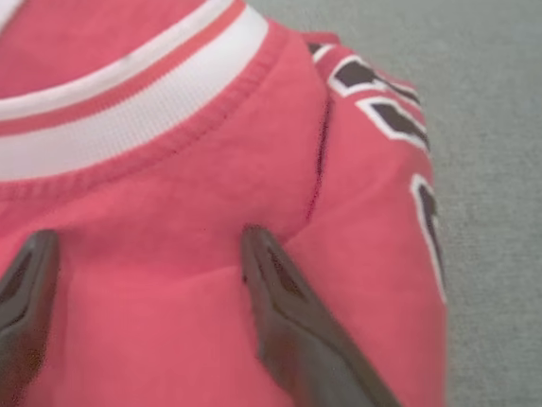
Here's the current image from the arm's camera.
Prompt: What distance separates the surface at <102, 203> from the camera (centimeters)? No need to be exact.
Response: Its depth is about 9 cm.

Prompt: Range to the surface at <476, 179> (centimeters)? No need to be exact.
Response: Around 21 cm.

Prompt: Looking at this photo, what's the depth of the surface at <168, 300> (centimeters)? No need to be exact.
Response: 10 cm, roughly.

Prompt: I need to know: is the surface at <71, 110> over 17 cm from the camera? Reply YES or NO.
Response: NO

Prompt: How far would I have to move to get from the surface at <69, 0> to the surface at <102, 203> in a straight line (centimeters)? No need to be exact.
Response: Around 4 cm.

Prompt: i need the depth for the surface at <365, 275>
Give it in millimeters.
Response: I'd say 94 mm.

